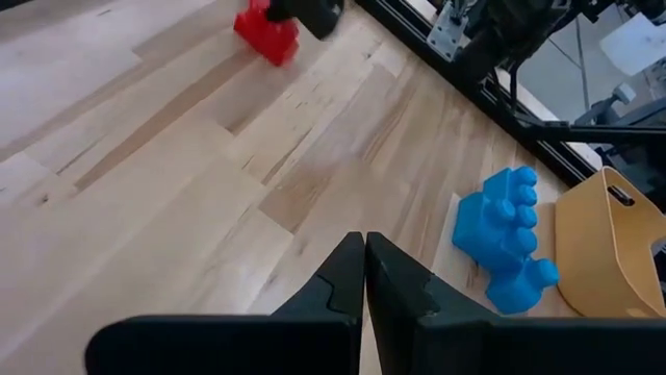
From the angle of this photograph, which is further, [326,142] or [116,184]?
[326,142]

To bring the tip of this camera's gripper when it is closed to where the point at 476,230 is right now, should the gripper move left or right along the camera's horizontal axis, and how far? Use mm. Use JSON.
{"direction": "right", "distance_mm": 134}

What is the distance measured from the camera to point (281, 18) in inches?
12.66

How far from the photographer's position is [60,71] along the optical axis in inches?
9.73

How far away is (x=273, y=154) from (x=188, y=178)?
0.077m

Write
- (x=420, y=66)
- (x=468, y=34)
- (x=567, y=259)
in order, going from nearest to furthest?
1. (x=567, y=259)
2. (x=420, y=66)
3. (x=468, y=34)

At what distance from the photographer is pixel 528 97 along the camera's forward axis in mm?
621

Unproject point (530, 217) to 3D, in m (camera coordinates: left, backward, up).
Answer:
(-0.200, -0.344, -0.028)

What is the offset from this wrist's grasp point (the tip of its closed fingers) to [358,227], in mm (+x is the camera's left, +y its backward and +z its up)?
(-11, -204, -15)

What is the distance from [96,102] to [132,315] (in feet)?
0.521

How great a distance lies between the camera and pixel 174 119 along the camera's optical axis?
0.274 metres

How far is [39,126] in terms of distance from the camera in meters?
0.224

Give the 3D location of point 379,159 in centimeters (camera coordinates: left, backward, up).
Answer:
(-4.8, -36.8, 3.3)

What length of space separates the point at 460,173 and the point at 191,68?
1.073ft

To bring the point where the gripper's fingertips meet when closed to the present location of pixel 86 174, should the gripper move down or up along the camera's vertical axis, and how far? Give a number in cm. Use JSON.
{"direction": "up", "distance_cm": 3.0}

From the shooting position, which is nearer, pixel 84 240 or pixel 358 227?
pixel 84 240

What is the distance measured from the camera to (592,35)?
472.1 centimetres

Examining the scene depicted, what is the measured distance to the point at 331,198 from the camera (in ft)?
1.028

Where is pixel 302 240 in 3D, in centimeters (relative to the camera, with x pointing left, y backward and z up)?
(2.7, -28.0, -4.1)

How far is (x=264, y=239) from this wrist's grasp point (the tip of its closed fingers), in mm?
169

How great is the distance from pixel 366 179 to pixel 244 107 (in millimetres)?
138

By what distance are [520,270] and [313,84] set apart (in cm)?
29.1

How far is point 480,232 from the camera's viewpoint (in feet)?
1.121

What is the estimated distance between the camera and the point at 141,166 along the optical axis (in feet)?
0.802

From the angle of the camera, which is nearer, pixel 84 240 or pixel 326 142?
pixel 84 240

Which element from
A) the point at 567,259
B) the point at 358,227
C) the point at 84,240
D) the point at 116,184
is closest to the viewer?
the point at 84,240

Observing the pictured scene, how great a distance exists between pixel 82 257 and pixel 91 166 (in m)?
0.064
